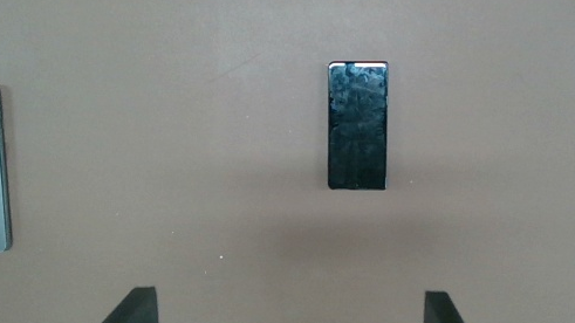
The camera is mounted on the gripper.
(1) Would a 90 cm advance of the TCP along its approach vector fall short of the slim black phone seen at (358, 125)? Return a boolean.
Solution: false
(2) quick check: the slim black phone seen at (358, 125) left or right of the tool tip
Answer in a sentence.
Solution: Measured against the claw, the slim black phone seen at (358, 125) lies right.
